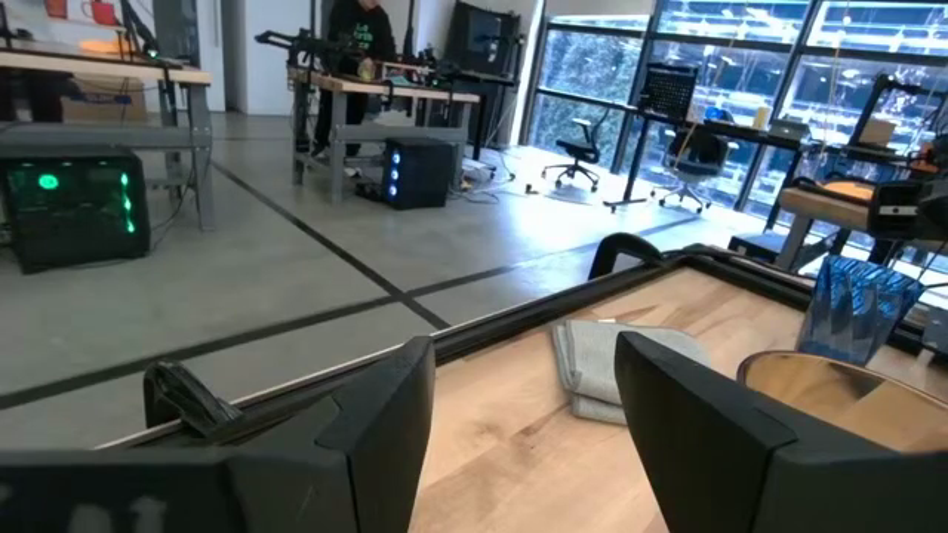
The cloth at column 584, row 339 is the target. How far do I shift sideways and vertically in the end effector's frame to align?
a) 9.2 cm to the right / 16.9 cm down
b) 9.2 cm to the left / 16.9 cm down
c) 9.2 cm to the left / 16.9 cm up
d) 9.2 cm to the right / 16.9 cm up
a
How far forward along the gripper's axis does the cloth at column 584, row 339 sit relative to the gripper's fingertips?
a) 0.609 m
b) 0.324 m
b
